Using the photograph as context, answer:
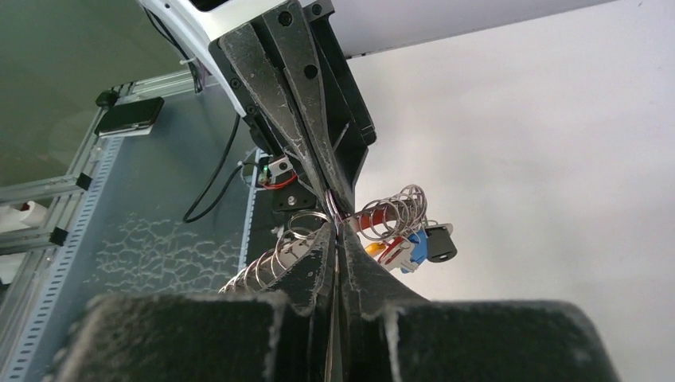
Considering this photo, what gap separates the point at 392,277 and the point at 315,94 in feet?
0.414

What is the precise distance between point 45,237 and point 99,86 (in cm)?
62.5

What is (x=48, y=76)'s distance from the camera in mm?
1207

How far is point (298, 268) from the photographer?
0.307ft

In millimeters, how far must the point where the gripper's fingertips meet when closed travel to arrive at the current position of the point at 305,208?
384

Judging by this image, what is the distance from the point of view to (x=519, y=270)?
41.5cm

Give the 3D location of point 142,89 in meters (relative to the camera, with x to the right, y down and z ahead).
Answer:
(-0.490, -0.251, 0.838)

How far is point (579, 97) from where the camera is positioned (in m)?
0.518

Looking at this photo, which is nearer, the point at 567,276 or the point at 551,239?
the point at 567,276

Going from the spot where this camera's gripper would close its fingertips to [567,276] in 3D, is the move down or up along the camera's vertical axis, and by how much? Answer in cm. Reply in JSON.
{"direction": "down", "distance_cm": 8.3}

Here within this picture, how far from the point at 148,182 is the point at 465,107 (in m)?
0.597

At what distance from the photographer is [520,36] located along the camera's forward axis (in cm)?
61.4

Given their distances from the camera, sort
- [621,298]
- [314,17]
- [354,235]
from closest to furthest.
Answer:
[354,235], [314,17], [621,298]

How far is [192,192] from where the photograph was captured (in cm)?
61.4

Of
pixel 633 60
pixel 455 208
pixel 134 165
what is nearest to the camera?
pixel 455 208

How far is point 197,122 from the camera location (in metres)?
0.712

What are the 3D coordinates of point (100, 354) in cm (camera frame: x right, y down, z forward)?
(-2.1, 1.5, 3.0)

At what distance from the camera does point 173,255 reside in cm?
55.2

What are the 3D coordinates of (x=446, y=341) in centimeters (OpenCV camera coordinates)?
(1.0, 1.4, 3.1)

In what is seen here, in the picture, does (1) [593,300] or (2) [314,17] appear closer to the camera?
(2) [314,17]

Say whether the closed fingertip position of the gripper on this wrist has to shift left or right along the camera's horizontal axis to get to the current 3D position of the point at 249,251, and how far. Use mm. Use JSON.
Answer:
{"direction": "left", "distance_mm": 136}

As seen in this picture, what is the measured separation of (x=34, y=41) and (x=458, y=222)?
1463 millimetres

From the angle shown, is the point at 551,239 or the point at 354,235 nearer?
the point at 354,235

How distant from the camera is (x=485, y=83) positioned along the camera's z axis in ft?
1.893

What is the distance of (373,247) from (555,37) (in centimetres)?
62.0

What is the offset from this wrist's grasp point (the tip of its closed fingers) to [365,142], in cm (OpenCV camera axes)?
(1.9, -5.0, 8.0)

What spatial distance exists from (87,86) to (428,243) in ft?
4.302
